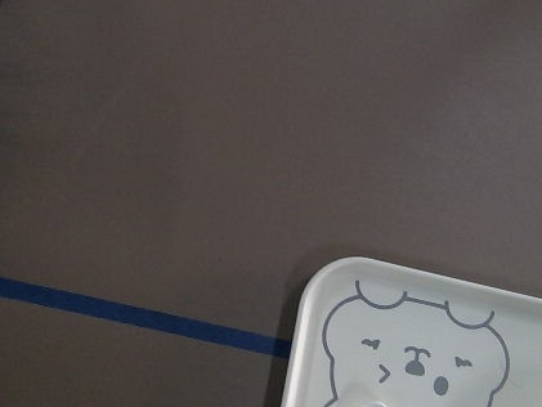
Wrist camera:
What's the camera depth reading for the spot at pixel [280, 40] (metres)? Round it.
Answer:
0.37 meters
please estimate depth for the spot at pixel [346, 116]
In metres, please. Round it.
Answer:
0.36 meters
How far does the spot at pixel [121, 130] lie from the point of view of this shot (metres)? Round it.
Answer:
0.34 meters
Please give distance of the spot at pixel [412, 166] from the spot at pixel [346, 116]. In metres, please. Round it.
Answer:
0.05 meters
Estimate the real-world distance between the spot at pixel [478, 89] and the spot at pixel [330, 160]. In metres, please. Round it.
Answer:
0.11 meters
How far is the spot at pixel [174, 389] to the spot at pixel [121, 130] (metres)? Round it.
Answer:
0.15 meters
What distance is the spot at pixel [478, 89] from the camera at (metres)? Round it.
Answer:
0.38 meters
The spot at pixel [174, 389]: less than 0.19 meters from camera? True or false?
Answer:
false
